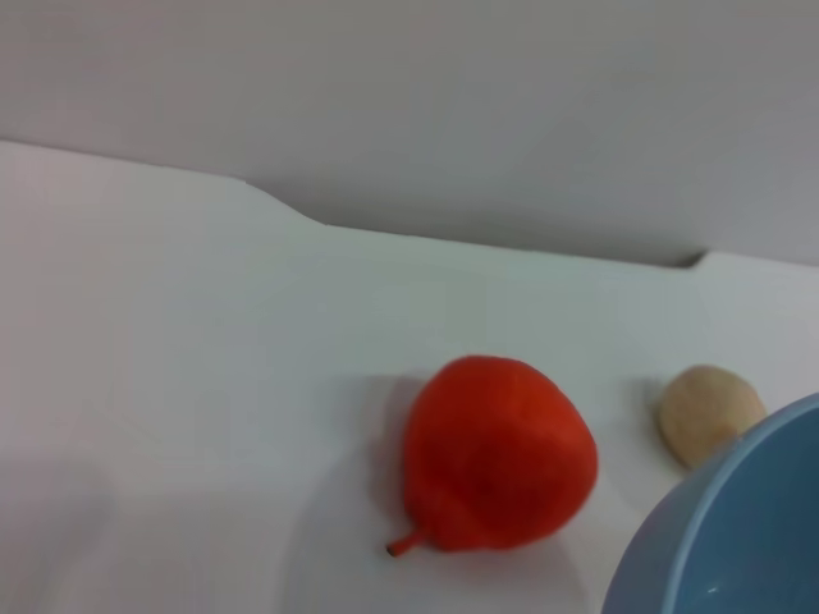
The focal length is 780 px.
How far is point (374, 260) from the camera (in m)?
0.41
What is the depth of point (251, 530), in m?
0.29
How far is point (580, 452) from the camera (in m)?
0.32
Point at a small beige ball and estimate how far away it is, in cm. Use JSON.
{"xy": [709, 406], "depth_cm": 42.3}
